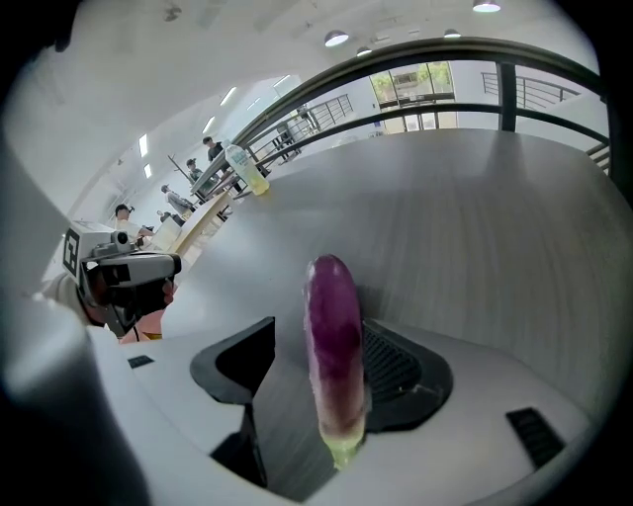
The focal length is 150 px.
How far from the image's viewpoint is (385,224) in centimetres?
18.8

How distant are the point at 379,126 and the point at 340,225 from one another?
27.615 ft

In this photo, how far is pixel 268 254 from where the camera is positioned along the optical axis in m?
0.26

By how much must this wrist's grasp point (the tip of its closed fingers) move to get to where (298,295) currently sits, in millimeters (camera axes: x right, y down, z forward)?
(-17, 11, 73)

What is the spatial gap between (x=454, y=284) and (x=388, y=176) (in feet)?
0.71

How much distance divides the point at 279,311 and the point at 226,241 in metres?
0.33

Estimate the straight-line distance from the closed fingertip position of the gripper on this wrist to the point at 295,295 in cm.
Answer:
7.9

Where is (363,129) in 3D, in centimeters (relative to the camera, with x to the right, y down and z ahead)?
(223.8, -561.5, 604.9)

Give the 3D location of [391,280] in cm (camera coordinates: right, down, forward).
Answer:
(7.5, 3.7, 14.1)

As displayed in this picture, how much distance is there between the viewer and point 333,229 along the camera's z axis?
225 mm

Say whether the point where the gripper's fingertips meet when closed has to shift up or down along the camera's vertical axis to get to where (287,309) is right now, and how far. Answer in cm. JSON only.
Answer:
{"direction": "down", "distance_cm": 2.8}

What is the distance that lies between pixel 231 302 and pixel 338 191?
288 millimetres

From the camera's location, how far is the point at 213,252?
0.40 metres

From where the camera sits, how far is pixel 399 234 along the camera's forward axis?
0.17 meters

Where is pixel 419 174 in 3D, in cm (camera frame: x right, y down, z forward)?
(17.8, -12.2, 21.5)

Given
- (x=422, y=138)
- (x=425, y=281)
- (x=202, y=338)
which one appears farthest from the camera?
(x=422, y=138)

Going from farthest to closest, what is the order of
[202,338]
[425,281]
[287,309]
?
[202,338]
[287,309]
[425,281]

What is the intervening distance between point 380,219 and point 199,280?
45.3 cm

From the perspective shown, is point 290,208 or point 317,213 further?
point 290,208

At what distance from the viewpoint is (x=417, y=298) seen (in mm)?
118

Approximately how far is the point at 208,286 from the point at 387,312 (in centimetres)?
36.5

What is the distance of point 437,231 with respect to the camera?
14.6 centimetres

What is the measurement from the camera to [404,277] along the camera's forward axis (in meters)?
0.14

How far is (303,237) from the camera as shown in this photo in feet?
0.81

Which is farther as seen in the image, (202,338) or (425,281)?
(202,338)

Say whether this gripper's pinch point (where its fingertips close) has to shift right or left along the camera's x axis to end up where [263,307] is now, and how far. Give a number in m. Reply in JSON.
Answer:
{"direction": "left", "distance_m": 0.068}

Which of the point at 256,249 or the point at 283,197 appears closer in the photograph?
the point at 256,249
